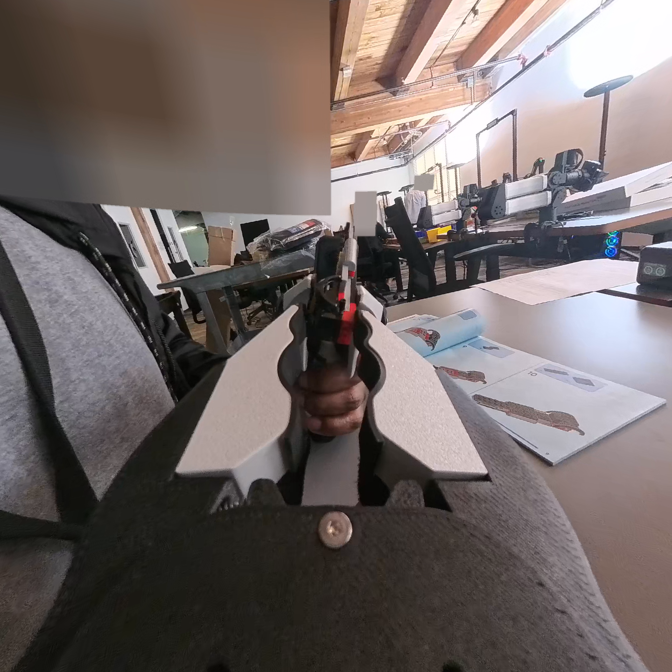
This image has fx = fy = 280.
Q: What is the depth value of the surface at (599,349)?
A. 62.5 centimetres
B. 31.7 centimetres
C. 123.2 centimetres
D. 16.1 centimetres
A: B
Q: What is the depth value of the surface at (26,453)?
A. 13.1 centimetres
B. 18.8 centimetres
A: A
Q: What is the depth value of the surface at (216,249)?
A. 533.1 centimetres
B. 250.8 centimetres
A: B
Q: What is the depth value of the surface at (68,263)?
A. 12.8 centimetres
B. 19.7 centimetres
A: B
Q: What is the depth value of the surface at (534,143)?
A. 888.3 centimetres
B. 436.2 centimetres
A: B
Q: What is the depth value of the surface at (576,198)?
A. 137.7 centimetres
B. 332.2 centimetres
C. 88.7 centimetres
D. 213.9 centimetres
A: A
